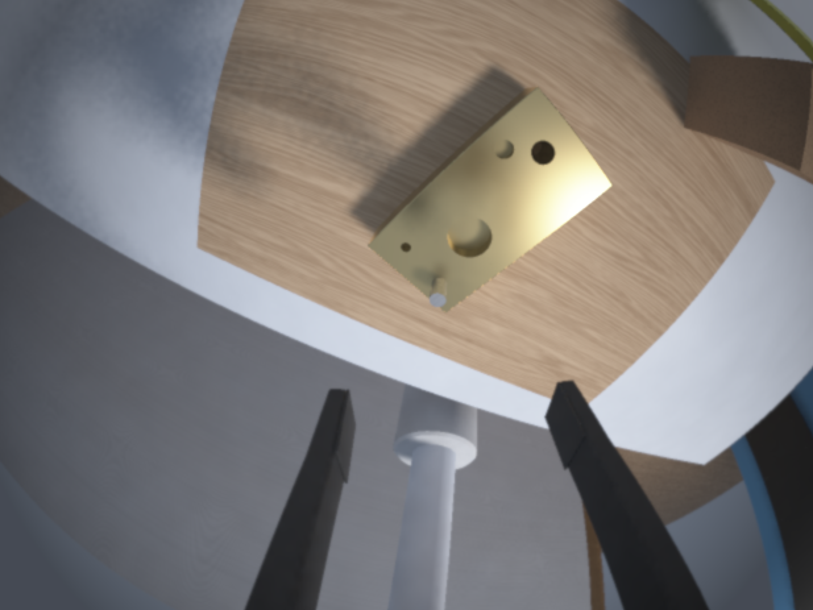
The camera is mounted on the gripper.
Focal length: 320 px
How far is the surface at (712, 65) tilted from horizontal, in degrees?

~90°

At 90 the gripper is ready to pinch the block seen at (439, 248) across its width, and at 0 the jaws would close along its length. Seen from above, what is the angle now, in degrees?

~47°

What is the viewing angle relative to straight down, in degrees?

~37°

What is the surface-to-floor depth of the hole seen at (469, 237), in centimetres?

~1 centimetre

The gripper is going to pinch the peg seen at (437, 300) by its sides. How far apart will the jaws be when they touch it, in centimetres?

~1 centimetre

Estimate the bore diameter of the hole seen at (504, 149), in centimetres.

~1 centimetre

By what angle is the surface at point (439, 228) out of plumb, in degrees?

~90°

